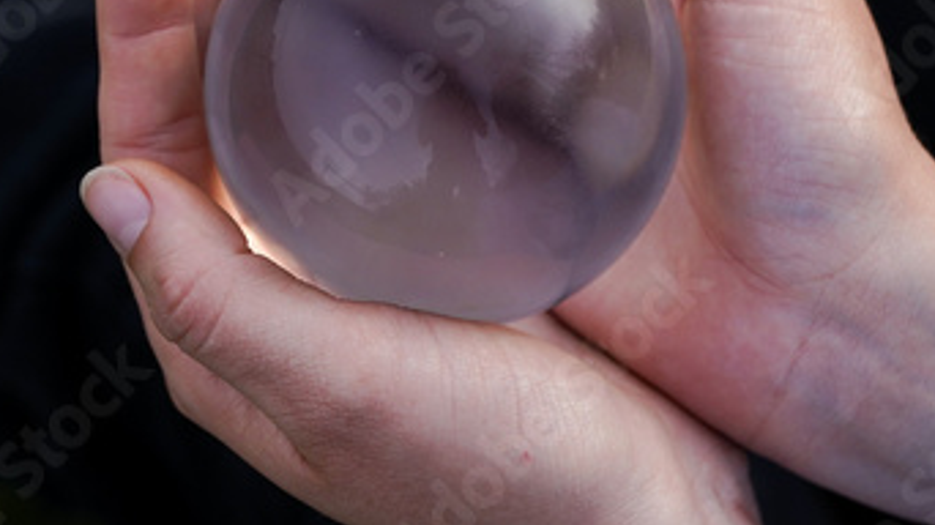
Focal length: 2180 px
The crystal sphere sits 38.0 centimeters from the camera.
